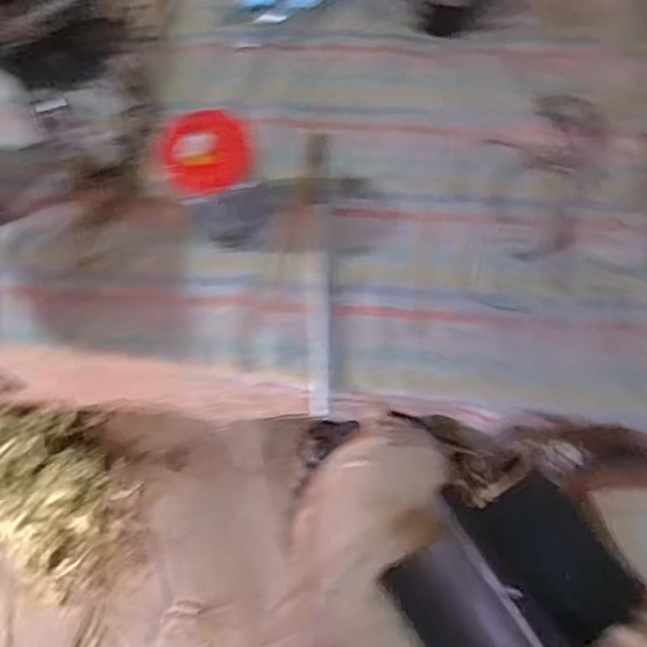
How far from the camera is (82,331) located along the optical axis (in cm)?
45.4

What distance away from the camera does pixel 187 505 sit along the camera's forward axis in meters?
0.913

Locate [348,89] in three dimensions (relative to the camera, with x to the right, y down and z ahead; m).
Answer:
(0.022, -0.214, 0.535)

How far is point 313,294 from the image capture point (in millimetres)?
455

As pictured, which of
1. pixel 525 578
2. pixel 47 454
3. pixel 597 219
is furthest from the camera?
pixel 47 454

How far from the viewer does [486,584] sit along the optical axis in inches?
14.98

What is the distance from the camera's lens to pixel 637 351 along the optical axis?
1.426 feet

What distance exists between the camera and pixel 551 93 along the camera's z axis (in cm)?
50.6

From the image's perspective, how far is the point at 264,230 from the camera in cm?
47.9

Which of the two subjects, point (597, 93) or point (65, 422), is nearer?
point (597, 93)

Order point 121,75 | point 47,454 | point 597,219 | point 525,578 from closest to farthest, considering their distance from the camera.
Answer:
1. point 525,578
2. point 597,219
3. point 121,75
4. point 47,454

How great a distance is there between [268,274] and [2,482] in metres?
0.638

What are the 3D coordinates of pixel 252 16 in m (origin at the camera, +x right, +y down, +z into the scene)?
(-0.068, -0.295, 0.557)

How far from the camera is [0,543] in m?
0.905

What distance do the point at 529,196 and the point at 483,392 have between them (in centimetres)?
16.3

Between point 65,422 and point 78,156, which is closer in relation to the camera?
point 78,156

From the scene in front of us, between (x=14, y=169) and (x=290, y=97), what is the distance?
0.815 feet

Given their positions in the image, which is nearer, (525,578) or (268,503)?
(525,578)

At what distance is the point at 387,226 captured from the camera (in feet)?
1.577

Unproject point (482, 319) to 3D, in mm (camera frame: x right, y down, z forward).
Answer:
(117, -5, 453)

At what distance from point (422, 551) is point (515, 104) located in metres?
0.370

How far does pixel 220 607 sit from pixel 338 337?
1.979ft

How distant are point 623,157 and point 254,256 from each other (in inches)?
11.94
